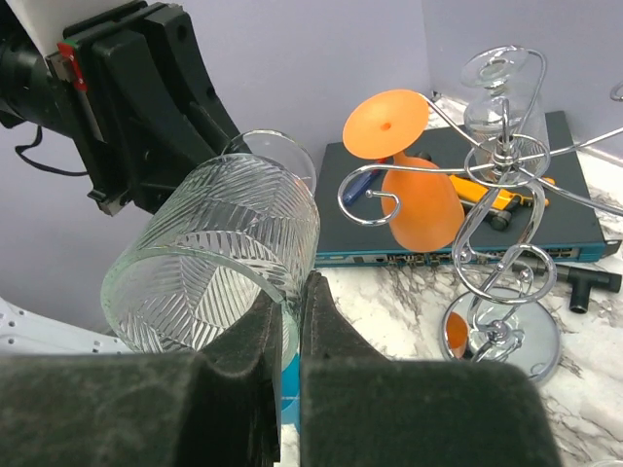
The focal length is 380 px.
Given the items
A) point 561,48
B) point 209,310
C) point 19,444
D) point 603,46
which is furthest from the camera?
point 561,48

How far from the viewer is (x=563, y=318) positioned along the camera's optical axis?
49.9cm

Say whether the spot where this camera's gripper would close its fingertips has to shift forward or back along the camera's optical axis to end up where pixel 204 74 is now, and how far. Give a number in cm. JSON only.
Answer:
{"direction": "forward", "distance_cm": 5.4}

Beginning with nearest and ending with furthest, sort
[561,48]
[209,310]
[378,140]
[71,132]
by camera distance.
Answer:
[209,310] < [71,132] < [378,140] < [561,48]

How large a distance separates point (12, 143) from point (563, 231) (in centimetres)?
78.7

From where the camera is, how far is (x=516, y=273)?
554mm

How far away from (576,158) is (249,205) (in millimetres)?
637

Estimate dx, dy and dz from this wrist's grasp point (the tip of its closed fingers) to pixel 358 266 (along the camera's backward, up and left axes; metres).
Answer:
(-0.509, -0.032, -0.082)

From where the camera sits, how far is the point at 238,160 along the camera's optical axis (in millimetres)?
156

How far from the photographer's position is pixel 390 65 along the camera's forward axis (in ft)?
2.67

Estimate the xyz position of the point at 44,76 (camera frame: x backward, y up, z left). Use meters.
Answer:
(-0.192, 0.081, 0.137)

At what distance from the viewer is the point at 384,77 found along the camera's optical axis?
0.82 metres

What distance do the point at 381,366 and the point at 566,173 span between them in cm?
67.3

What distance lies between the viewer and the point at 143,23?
17.7 centimetres

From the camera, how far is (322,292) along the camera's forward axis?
125mm

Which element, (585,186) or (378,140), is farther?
(585,186)

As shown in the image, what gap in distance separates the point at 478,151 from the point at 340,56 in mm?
525

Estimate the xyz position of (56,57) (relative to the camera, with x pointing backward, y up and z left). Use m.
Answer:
(-0.159, 0.075, 0.108)

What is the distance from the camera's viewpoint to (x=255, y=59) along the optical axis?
2.148 ft

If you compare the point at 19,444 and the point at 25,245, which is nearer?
the point at 19,444

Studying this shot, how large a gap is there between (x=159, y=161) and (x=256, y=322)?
0.477 feet

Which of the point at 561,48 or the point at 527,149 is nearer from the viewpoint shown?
the point at 527,149

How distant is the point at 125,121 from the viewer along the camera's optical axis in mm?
181

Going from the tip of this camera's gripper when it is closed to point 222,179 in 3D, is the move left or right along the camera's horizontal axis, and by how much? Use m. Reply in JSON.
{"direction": "left", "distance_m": 0.029}

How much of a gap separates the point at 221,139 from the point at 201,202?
0.272 ft

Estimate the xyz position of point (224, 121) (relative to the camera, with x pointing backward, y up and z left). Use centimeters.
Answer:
(-20.8, 6.3, 4.9)

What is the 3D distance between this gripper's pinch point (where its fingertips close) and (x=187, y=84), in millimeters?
120
